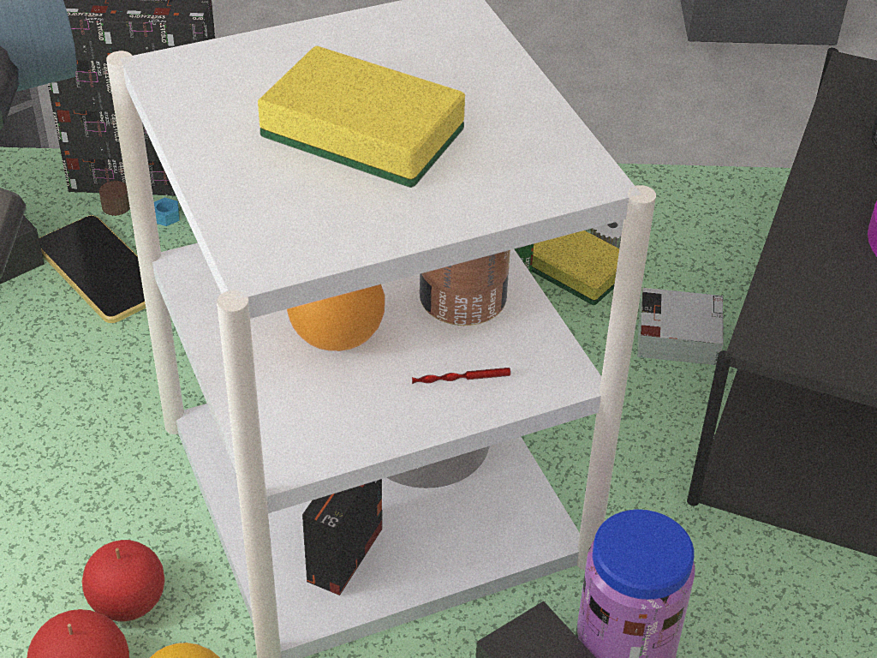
Q: Where along the depth axis is the sponge seen at (577, 265), counting from the camera in cm? Round it.
A: 142 centimeters
Q: How much further from the camera does the nut seen at (169, 210) appear to be than the jar seen at (636, 587) in cm? Round it.
A: 50 centimeters
Q: The cap seen at (114, 198) — depth in cm? Round it.
A: 148 centimeters
